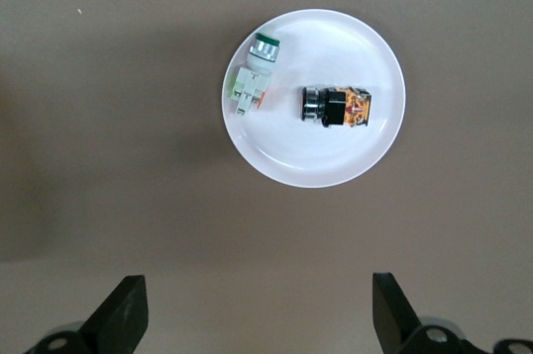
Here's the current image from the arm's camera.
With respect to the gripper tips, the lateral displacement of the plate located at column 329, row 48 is 2 inches to the right.
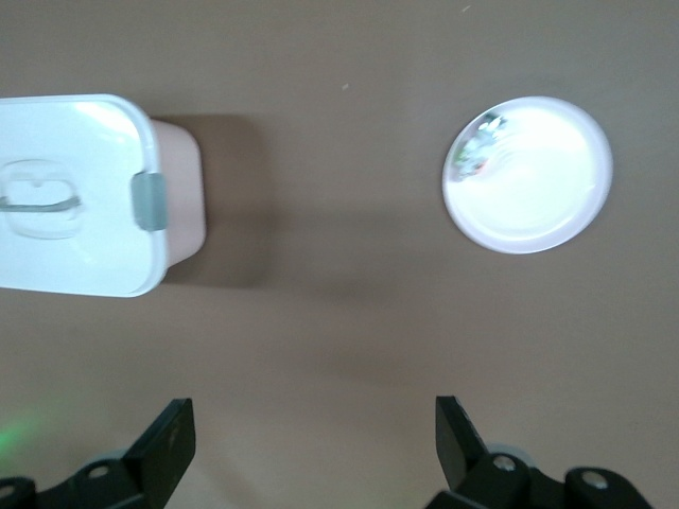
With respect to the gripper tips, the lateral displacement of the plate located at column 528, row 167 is 10 inches to the right.
